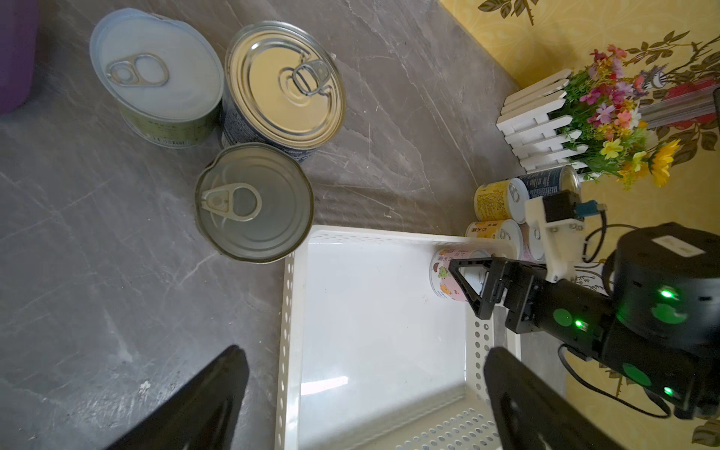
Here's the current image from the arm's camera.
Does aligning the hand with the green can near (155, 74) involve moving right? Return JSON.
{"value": false}
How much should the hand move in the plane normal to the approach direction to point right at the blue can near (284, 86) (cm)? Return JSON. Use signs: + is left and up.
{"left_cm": 6, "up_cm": 9}
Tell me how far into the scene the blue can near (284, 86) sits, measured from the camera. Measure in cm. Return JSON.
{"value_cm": 18}
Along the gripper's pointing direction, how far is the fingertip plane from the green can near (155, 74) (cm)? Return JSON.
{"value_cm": 14}
